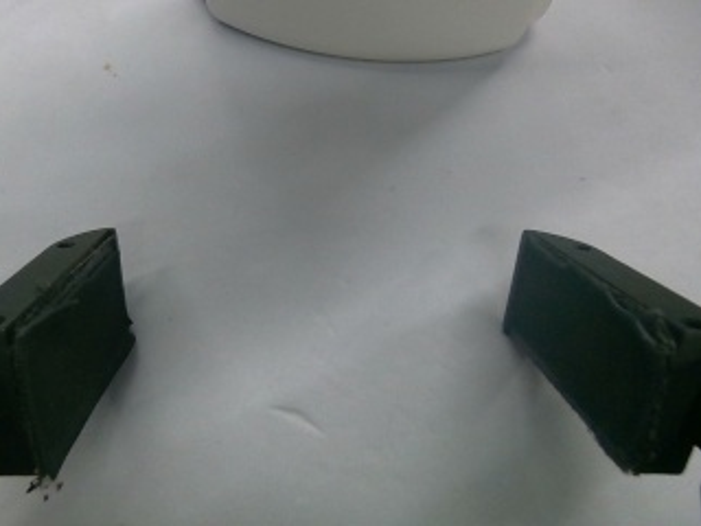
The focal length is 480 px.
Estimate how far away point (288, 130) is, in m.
0.123
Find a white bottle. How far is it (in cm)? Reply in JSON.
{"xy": [375, 29], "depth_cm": 12.7}
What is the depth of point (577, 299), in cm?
7.2
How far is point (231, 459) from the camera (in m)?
0.090
